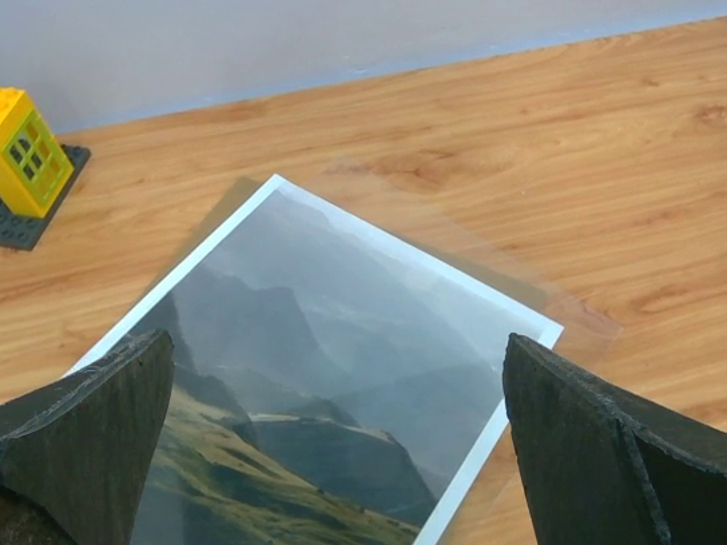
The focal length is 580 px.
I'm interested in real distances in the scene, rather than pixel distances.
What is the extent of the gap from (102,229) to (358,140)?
26.4 cm

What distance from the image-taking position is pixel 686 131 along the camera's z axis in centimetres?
59.1

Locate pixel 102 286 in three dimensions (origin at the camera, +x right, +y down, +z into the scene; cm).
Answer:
(-22.8, 1.2, 49.2)

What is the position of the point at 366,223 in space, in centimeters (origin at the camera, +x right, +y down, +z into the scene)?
(0.2, -4.4, 52.5)

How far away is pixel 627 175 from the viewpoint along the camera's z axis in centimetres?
55.9

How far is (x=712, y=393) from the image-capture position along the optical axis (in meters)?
0.434

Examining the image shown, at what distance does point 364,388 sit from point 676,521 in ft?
1.200

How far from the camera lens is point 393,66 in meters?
0.653

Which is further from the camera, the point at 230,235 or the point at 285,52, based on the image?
the point at 285,52

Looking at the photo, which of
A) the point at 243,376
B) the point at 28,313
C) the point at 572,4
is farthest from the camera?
the point at 572,4

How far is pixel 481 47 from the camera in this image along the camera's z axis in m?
0.661

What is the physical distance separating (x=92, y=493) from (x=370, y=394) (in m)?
0.339

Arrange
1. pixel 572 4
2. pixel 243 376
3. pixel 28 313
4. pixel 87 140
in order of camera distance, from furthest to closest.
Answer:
pixel 572 4 > pixel 87 140 > pixel 28 313 > pixel 243 376

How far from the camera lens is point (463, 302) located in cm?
47.7

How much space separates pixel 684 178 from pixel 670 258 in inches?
4.02

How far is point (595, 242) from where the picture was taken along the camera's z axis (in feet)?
1.689

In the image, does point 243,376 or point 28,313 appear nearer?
point 243,376

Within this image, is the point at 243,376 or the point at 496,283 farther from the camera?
the point at 496,283

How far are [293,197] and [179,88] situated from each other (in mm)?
190

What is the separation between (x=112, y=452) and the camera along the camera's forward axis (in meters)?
0.108

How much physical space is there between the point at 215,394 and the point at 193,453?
4.6 cm

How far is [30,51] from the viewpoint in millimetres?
536

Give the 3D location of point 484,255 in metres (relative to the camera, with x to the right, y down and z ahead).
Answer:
(0.104, -0.014, 0.506)
